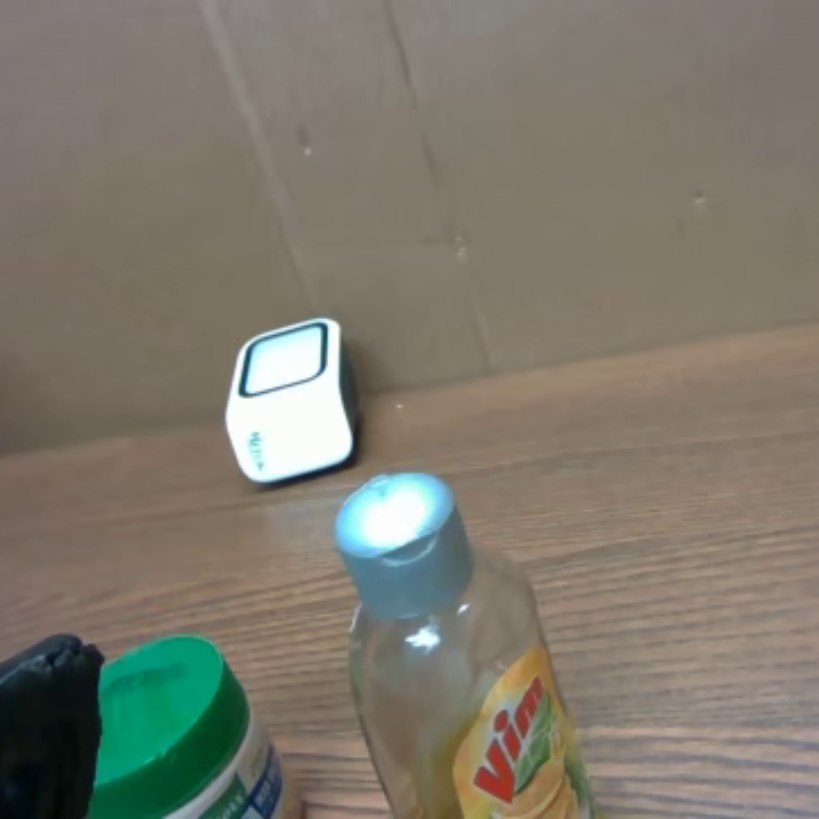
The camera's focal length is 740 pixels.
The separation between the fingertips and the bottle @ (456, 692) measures 9.9 centimeters.
